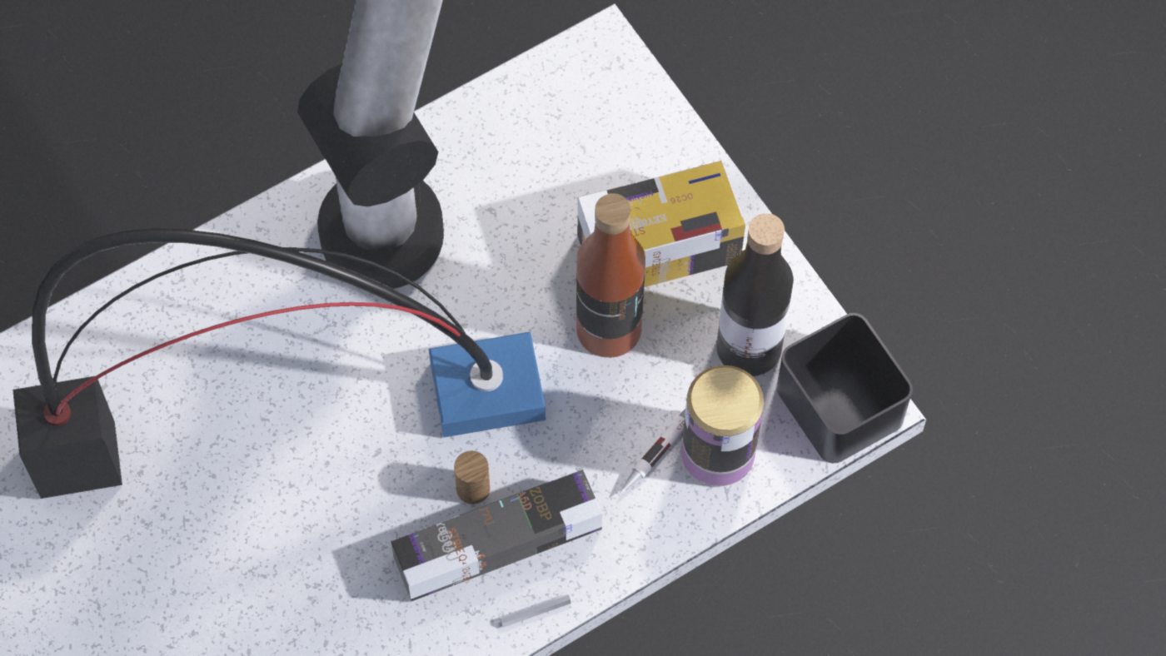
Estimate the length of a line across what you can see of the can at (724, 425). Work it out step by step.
Physical size: about 6.5 cm
Edge pixels: (684, 421), (759, 430)
Apparent size = sqrt((759 - 684)^2 + (430 - 421)^2) = 76 px
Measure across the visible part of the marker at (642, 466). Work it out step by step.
Physical size: about 9.1 cm
Edge pixels: (619, 494), (684, 419)
Apparent size = sqrt((684 - 619)^2 + (494 - 419)^2) = 99 px
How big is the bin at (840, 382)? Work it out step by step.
Physical size: about 11.2 cm
Edge pixels: (808, 335), (879, 439)
Apparent size = sqrt((879 - 808)^2 + (439 - 335)^2) = 126 px
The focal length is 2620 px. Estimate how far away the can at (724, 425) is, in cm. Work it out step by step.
Depth = focal length * physical size / apparent size = 2620 * 6.5 / 76 = 224.1 cm
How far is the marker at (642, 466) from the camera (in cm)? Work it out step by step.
Depth = focal length * physical size / apparent size = 2620 * 9.1 / 99 = 240.8 cm
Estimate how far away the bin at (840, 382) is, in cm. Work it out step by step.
Depth = focal length * physical size / apparent size = 2620 * 11.2 / 126 = 232.9 cm
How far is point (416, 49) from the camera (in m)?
2.121
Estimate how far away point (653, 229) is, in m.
2.357
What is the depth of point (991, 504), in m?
3.078
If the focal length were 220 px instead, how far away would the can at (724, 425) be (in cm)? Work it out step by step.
Depth = focal length * physical size / apparent size = 220 * 6.5 / 76 = 18.8 cm
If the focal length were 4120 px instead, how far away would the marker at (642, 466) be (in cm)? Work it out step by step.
Depth = focal length * physical size / apparent size = 4120 * 9.1 / 99 = 378.7 cm
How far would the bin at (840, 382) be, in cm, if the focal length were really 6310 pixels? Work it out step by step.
Depth = focal length * physical size / apparent size = 6310 * 11.2 / 126 = 560.9 cm
